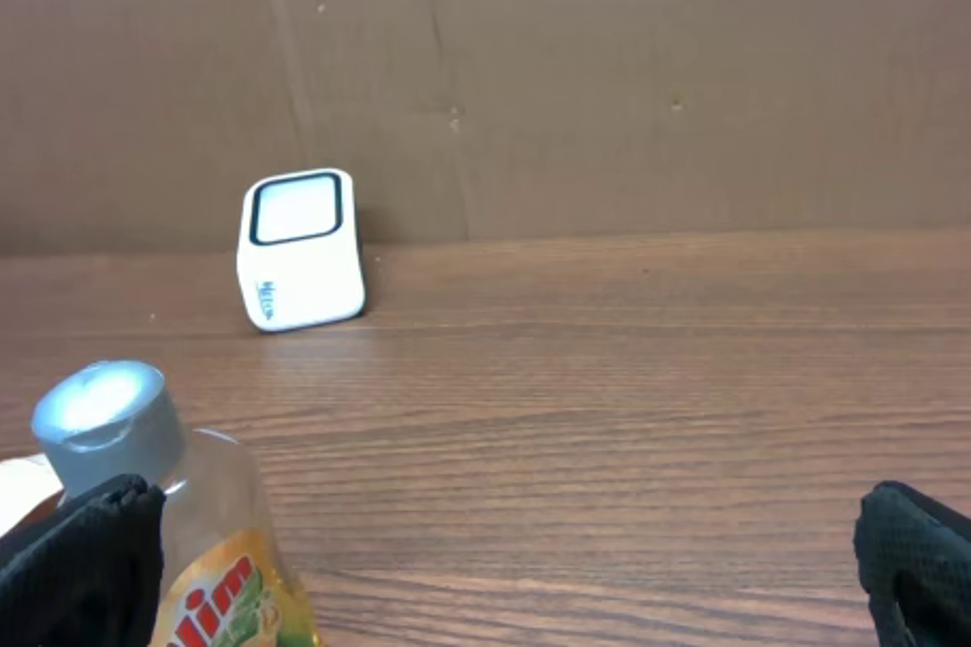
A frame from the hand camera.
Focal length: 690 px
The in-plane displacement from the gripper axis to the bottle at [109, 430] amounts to 105 millimetres to the left and 39 millimetres down.
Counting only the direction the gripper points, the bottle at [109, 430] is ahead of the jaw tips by 66 millimetres.
